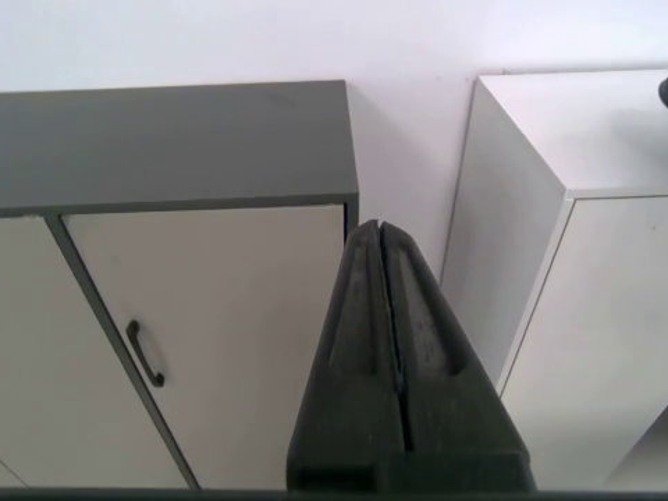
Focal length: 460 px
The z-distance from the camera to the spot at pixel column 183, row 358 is 48.8 cm.
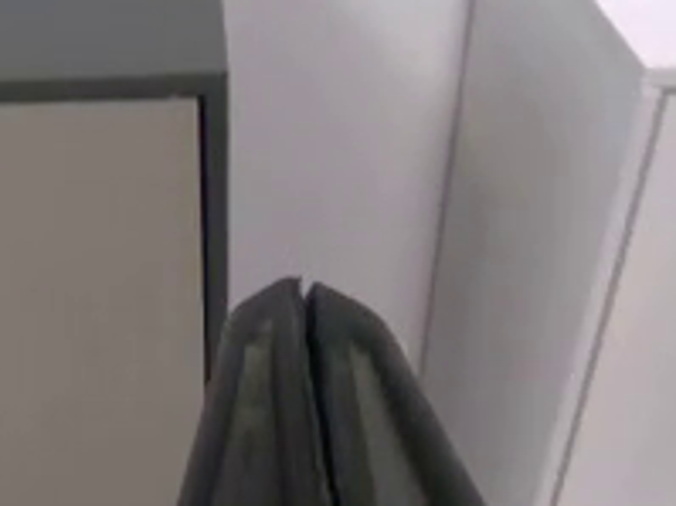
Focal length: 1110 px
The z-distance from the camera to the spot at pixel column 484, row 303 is 70.9 cm.
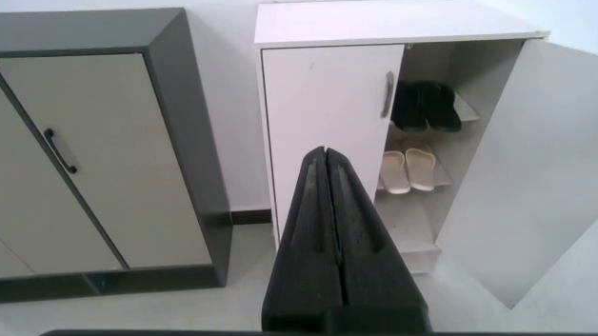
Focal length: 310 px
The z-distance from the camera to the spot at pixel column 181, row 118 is 64.0 cm.
